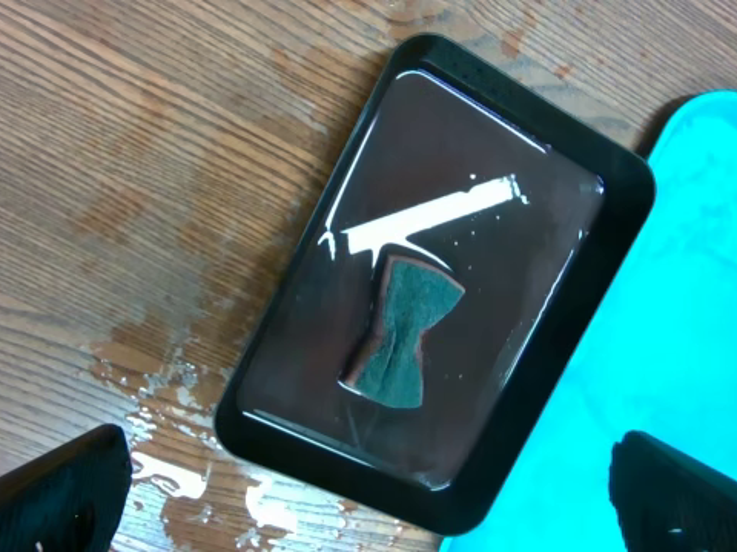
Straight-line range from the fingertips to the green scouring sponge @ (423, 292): 21.6 cm.
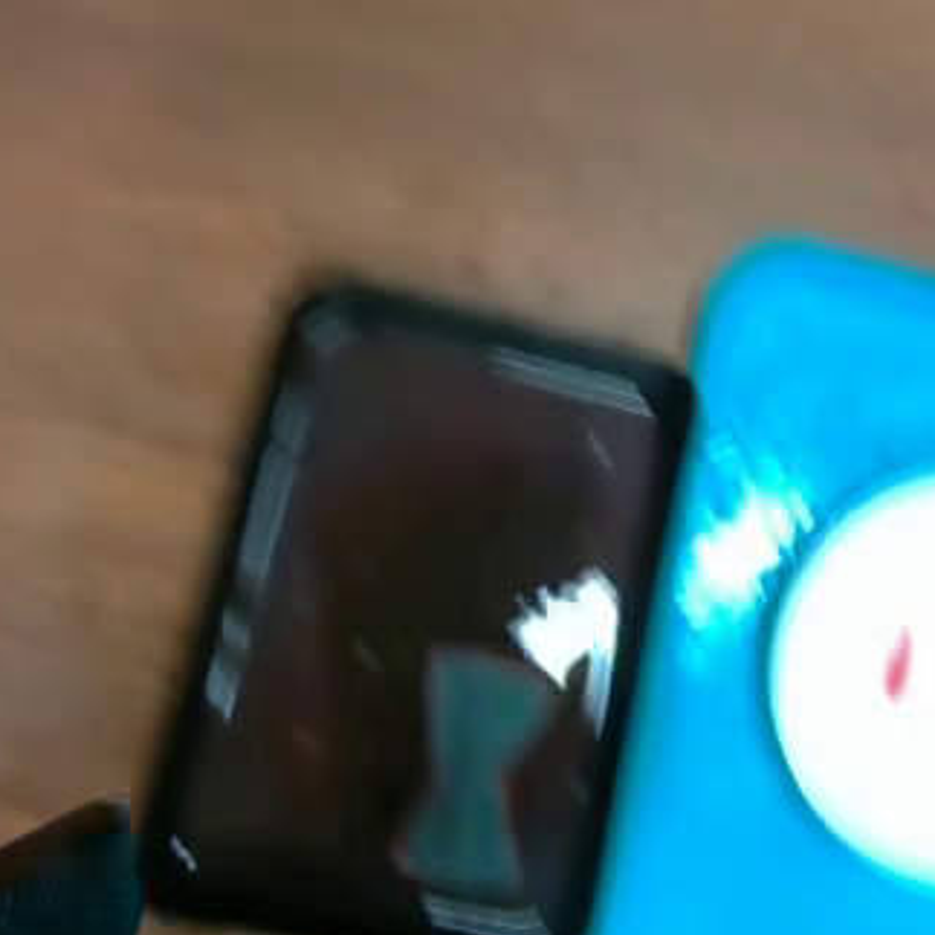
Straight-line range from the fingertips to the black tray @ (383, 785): 34.0 cm.
